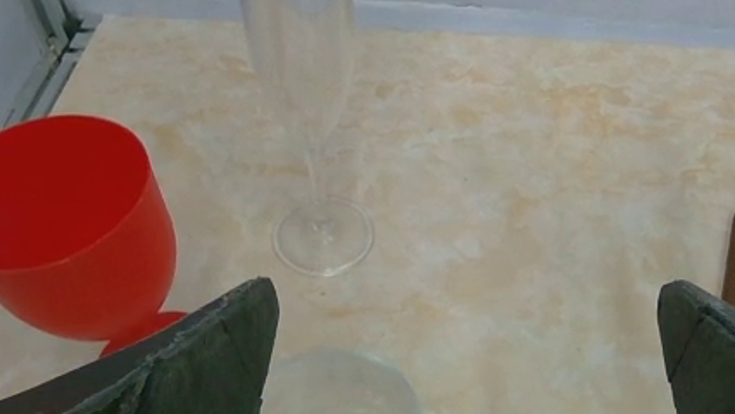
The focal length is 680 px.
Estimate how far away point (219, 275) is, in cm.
44.4
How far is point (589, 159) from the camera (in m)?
0.540
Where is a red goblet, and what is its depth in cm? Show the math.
Position in the image: (50, 211)
Edge pixels: (15, 125), (92, 339)
Apparent size = sqrt((92 - 15)^2 + (339 - 125)^2) = 227 px
Actual size: about 9.9 cm
Depth = focal length * actual size / apparent size = 680 * 9.9 / 227 = 29.7 cm
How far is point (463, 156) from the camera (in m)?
0.532
